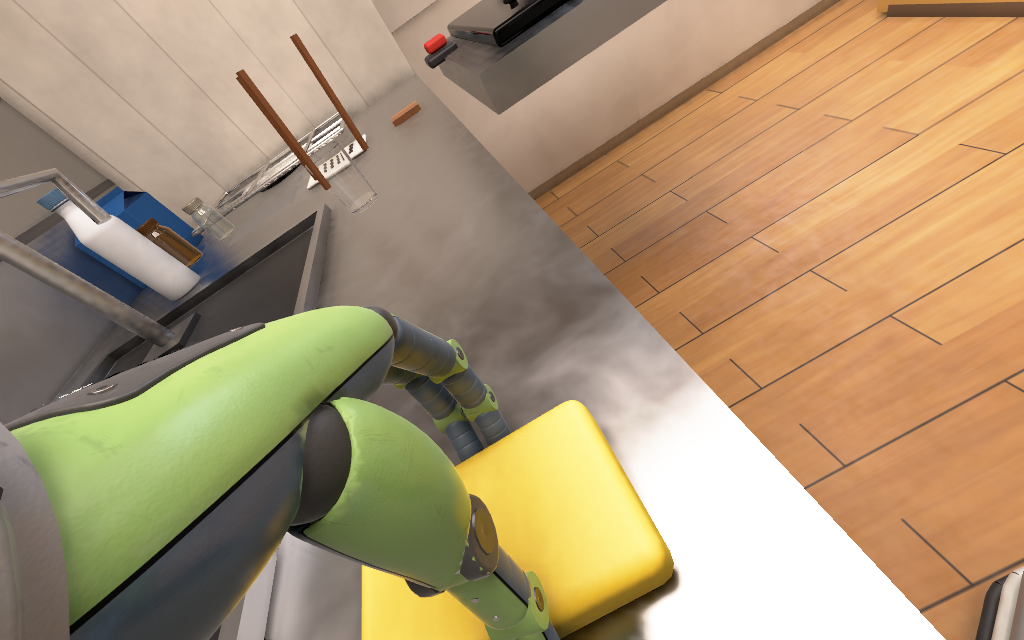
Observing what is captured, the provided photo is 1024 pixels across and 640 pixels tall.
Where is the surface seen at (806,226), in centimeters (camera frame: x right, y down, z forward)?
(97.9, -31.1, 130.4)

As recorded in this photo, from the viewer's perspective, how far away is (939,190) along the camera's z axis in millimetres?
1170

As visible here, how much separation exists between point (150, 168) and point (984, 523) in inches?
85.78

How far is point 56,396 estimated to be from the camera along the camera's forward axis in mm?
761

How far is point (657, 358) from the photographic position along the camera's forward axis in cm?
21.2

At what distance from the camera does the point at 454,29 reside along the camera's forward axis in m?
1.091

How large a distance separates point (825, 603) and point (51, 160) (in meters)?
1.679

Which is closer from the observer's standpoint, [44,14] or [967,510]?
[967,510]

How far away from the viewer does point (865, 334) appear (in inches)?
40.05

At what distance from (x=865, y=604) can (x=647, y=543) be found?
0.067 metres

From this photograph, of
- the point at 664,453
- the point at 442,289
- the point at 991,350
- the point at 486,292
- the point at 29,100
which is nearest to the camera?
the point at 664,453

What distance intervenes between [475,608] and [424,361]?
0.081m

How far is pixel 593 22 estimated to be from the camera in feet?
2.428

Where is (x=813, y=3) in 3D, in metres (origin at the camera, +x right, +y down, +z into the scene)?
(1.582, -1.661, 2.059)

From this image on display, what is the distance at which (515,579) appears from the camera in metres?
0.120

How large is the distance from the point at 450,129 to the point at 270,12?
0.842 metres

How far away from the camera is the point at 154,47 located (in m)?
1.033

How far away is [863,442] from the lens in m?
0.881

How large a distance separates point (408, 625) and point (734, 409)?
110.5 centimetres

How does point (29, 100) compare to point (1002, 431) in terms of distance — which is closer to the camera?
point (1002, 431)

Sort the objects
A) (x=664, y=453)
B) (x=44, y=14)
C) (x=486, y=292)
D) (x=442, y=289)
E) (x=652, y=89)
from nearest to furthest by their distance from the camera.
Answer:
(x=664, y=453) → (x=486, y=292) → (x=442, y=289) → (x=44, y=14) → (x=652, y=89)

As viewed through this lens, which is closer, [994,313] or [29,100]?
[994,313]

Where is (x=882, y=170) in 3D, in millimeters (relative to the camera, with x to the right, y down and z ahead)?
(1233, -497, 1305)
